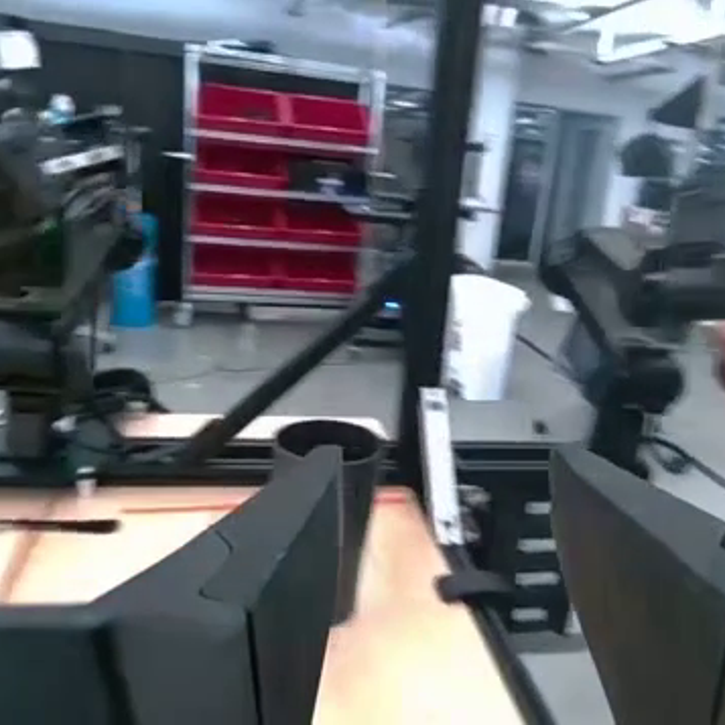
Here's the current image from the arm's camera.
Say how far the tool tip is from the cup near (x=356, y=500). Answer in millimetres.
327
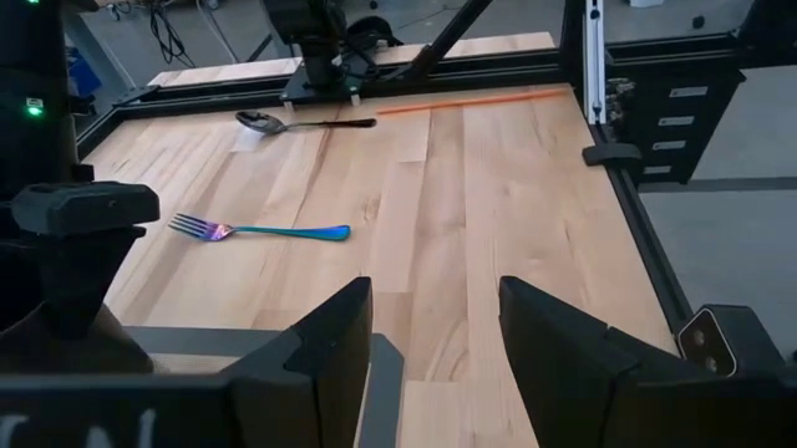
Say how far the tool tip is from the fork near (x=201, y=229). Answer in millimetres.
408
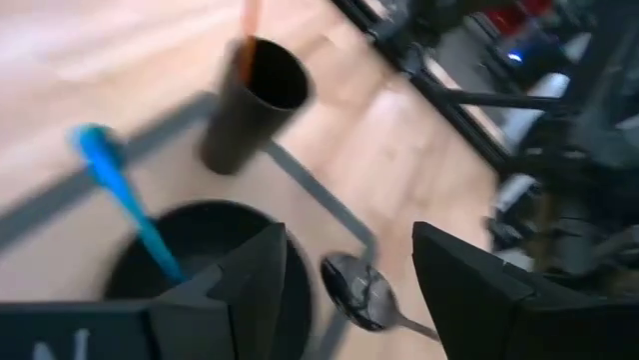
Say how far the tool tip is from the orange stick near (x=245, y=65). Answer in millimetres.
218
